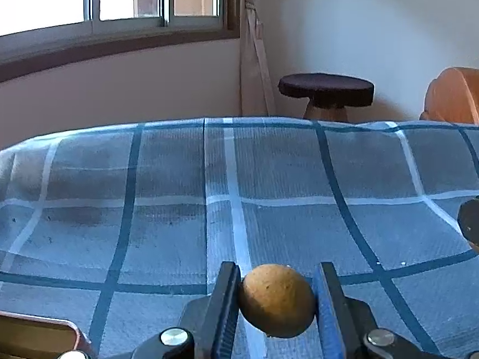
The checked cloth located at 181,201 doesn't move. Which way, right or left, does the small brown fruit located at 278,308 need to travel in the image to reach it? left
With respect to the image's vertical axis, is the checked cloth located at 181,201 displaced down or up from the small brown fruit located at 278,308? up
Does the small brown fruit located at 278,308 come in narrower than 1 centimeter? no
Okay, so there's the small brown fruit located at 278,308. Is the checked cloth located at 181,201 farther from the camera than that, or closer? farther
